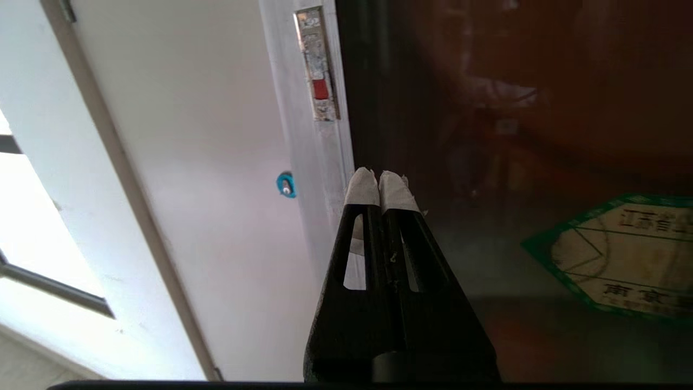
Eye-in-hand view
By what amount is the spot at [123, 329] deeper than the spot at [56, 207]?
Looks like 9.0 inches.

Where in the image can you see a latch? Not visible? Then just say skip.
[321, 90]

